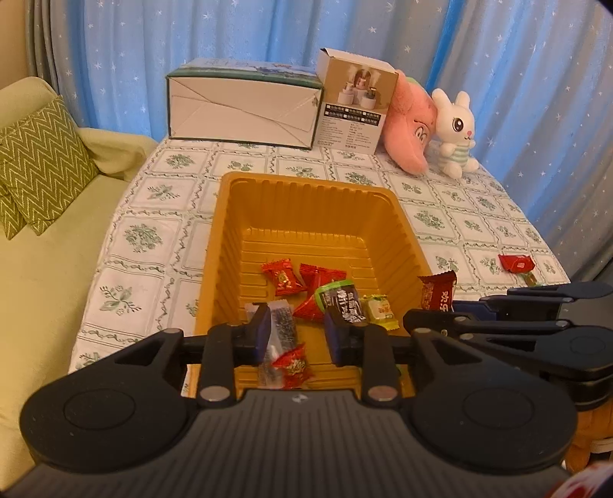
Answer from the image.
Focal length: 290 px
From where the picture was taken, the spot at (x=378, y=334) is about 94 mm away.
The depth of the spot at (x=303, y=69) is 525 mm.
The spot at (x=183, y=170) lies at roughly 409 mm from the camera.
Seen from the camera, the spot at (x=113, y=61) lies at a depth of 724 mm.
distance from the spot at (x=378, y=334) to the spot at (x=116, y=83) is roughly 1175 mm
